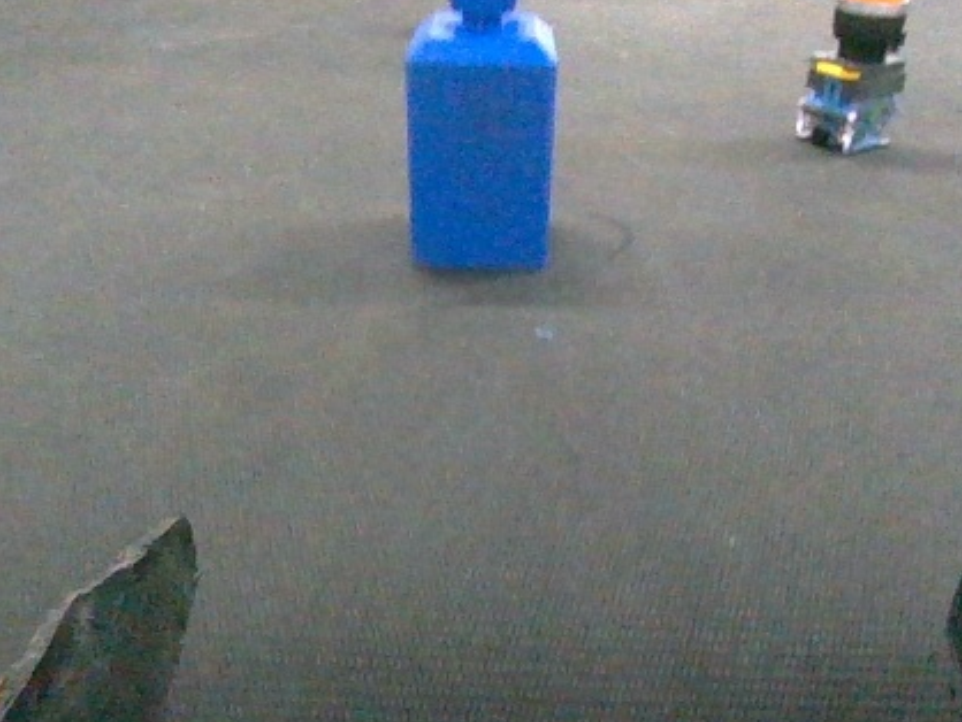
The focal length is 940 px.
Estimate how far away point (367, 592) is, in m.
0.199
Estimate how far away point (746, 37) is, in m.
0.622
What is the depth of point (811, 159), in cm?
40.9
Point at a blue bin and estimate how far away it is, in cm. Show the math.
Position in the image: (482, 56)
Edges: (408, 120), (553, 120)
Span in pixels = 553 - 408 = 145 px
Real span: about 4.6 cm
Distance = focal length * real span / span in pixels = 940 * 4.6 / 145 = 29.8 cm
